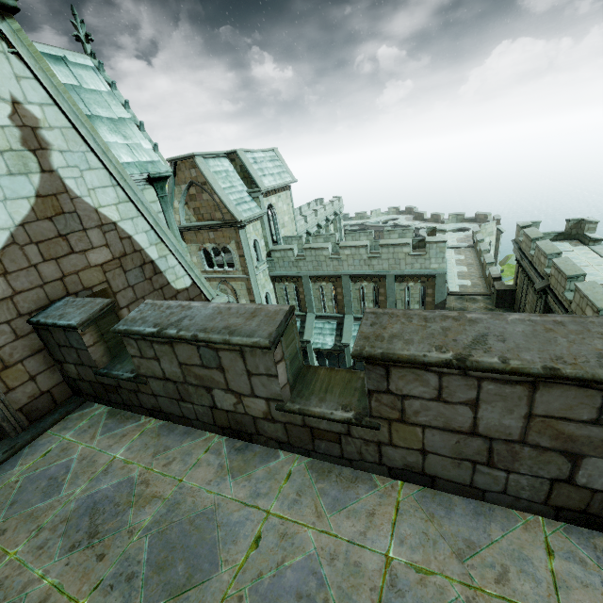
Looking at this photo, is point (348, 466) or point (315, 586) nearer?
point (315, 586)

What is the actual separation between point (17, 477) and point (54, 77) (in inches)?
240

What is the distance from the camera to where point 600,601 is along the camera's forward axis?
7.18 ft

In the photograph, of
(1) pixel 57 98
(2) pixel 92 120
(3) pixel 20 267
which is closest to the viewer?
(3) pixel 20 267

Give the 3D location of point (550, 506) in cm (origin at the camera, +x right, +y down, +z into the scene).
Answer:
(218, 179, 263)

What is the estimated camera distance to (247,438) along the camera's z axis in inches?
155

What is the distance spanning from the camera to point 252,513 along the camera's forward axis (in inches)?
123

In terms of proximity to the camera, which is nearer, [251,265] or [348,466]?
[348,466]

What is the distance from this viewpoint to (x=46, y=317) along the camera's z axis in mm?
4691

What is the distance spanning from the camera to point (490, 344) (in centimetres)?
240

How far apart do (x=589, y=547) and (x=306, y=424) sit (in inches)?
101

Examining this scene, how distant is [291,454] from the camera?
3.71 metres

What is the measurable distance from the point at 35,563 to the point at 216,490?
1804 mm

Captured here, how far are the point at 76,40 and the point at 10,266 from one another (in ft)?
21.1

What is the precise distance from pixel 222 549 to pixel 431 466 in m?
2.16

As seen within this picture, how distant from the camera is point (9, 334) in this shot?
4613 mm

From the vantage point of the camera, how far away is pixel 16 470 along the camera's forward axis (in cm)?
414

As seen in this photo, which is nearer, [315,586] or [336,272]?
[315,586]

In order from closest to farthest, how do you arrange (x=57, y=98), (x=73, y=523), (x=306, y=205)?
(x=73, y=523) < (x=57, y=98) < (x=306, y=205)

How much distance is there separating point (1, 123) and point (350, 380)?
6.19m

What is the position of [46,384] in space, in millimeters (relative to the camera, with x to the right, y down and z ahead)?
(-4286, 1402, 5070)

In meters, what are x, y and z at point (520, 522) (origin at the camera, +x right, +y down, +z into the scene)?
(1.96, 1.98, 2.70)

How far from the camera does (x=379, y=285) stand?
21781 millimetres
